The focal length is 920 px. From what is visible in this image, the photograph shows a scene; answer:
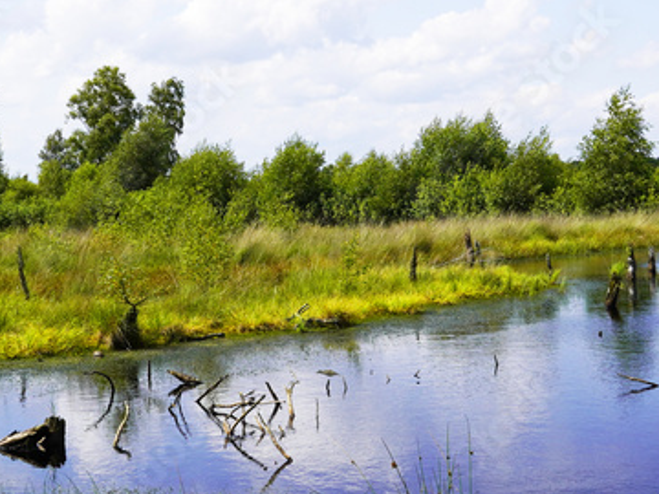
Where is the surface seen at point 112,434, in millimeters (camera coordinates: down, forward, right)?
(2152, 10840, -2519)

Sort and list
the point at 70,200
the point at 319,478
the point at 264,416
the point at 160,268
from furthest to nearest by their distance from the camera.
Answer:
the point at 70,200 > the point at 160,268 > the point at 264,416 > the point at 319,478

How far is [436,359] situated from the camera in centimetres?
1531

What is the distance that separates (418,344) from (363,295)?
4.97 m

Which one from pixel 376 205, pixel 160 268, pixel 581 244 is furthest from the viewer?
pixel 376 205

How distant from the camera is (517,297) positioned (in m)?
23.7

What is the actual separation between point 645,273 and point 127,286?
16804 millimetres

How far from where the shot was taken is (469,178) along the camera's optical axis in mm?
46600

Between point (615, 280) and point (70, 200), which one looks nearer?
point (615, 280)

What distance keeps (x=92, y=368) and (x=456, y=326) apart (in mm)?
7582

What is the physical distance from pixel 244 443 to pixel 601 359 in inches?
282

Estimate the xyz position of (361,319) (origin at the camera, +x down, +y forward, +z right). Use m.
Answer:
(1.49, 19.74, 0.67)

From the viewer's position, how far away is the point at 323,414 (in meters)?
11.6

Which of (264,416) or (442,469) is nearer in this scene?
(442,469)

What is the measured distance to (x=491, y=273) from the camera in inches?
997

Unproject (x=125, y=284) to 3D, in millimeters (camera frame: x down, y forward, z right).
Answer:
(737, 18838, -4175)

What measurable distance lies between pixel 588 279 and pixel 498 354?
13.8 metres

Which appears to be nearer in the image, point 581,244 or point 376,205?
point 581,244

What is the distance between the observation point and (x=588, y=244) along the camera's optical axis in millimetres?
37386

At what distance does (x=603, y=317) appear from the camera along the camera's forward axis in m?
20.0

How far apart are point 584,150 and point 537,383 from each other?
3680 cm

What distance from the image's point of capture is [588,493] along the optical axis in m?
8.53

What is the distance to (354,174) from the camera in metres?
48.2
